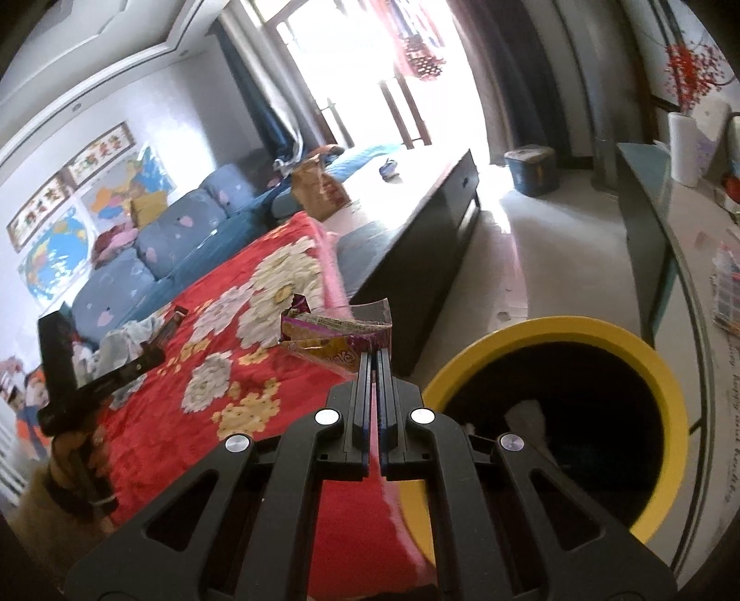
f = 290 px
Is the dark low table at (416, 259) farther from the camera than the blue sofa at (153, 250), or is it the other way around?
the blue sofa
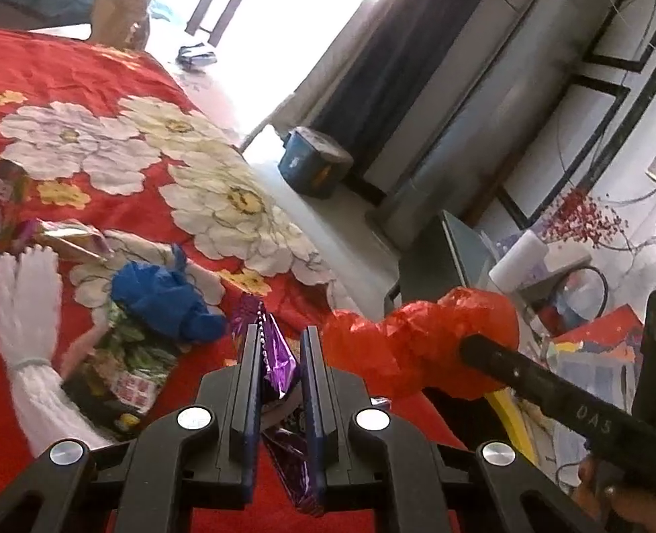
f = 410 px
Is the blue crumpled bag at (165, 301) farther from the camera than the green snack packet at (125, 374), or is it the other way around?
the blue crumpled bag
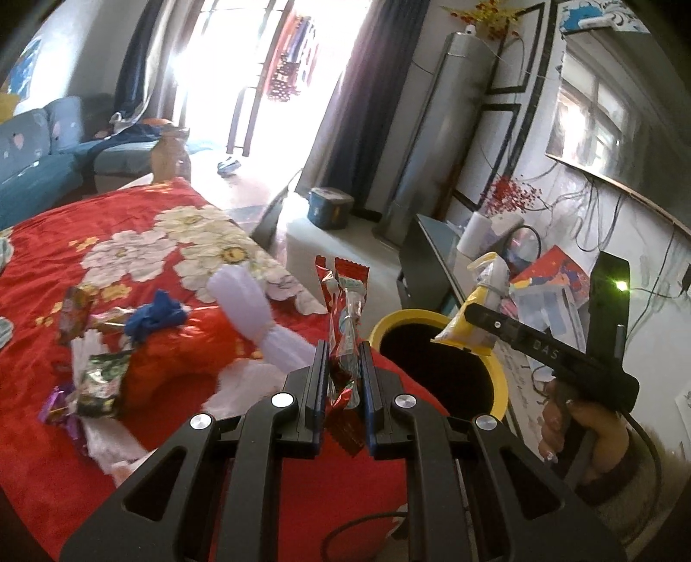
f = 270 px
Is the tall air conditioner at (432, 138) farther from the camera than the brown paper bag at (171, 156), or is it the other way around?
the tall air conditioner
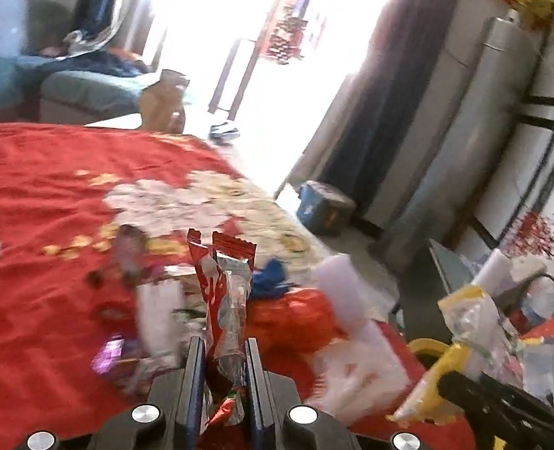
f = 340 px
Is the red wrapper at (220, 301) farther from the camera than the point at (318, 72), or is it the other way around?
the point at (318, 72)
